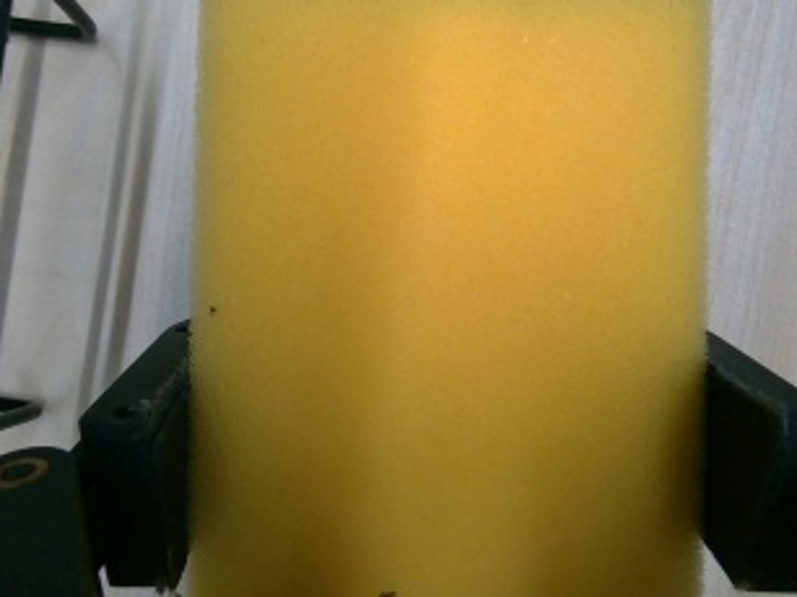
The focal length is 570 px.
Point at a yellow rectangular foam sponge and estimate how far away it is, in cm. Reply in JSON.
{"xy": [447, 299], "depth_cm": 6.8}
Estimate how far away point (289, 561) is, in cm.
7.1
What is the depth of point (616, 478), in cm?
7.2
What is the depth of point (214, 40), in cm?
7.1
